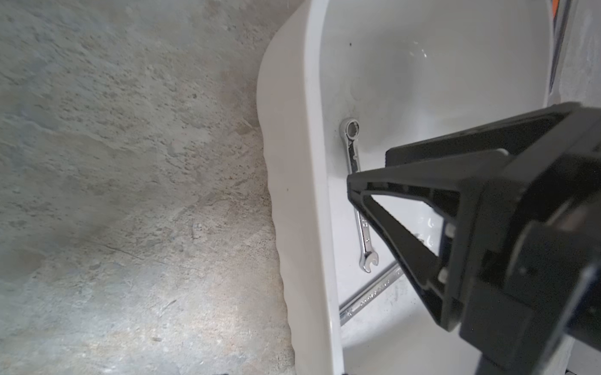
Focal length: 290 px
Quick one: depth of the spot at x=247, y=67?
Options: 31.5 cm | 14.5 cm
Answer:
14.5 cm
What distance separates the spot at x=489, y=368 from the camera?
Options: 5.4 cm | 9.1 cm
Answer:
9.1 cm
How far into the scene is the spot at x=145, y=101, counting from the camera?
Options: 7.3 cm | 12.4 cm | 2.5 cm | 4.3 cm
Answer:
12.4 cm
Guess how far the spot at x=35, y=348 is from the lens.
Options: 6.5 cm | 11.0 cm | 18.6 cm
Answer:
11.0 cm
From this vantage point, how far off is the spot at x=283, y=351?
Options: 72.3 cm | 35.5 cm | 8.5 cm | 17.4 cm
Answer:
17.4 cm
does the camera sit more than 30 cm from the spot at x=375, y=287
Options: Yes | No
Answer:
No
